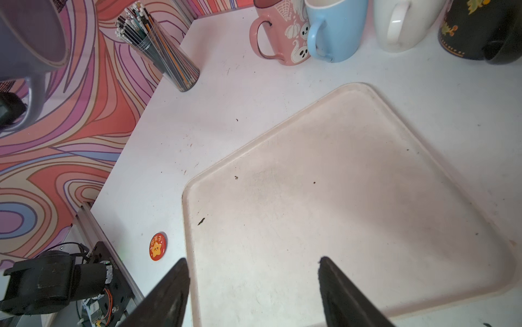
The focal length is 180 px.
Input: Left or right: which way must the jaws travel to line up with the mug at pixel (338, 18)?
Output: It's right for the mug at pixel (338, 18).
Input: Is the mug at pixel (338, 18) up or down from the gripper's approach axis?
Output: To aim directly at the mug at pixel (338, 18), the end effector must shift, in its own frame, up.
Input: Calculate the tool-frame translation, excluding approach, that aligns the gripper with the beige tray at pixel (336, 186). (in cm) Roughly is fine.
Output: You'd move 12 centimetres to the right and 6 centimetres down.
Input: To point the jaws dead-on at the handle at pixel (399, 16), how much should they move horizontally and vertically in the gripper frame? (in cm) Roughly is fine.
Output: Aligning the claw with the handle at pixel (399, 16) in the gripper's own frame takes 17 centimetres to the right and 13 centimetres up.
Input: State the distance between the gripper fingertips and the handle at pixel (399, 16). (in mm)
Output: The handle at pixel (399, 16) is 287 millimetres away.
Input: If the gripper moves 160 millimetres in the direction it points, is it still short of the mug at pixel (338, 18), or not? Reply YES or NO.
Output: YES.
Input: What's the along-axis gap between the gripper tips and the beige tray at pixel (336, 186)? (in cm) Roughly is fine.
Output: Close to 15 centimetres.
